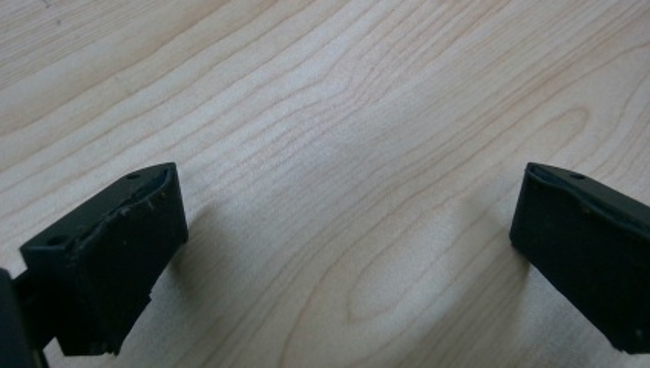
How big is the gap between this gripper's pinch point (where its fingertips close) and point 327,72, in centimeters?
4.6

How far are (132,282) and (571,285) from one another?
0.090m

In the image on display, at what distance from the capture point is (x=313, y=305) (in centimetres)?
8.5

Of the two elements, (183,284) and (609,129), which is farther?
(609,129)

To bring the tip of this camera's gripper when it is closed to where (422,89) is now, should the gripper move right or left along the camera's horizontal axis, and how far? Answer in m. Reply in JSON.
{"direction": "right", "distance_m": 0.023}

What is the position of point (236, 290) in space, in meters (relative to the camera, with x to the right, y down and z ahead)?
(-0.023, 0.028, 0.087)

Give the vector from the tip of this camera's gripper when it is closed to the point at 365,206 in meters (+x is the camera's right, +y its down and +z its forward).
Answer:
(0.001, 0.000, -0.016)

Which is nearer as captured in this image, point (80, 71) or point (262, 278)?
point (262, 278)

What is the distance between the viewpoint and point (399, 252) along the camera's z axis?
9.1 centimetres

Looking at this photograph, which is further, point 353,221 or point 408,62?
point 408,62

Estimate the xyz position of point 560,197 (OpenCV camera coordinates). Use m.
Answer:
(0.050, 0.003, 0.070)

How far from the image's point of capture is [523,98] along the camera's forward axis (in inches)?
4.38

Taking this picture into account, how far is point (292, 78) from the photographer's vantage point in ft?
0.371

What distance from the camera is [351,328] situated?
0.273 ft

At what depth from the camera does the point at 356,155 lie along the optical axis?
0.102 m

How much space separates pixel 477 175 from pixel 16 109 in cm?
14.9

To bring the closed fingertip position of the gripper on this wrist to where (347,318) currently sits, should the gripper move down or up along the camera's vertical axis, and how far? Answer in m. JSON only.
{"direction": "down", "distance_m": 0.028}

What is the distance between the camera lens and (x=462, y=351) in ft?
0.268

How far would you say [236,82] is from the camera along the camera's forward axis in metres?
0.112

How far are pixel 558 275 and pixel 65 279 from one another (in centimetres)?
9.5

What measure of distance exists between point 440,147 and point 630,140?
0.062 metres

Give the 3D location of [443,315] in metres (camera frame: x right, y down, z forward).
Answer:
(0.031, 0.034, 0.085)

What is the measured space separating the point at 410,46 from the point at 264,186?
0.073m

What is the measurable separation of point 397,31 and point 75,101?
114mm

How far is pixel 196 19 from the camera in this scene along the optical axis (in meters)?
0.124
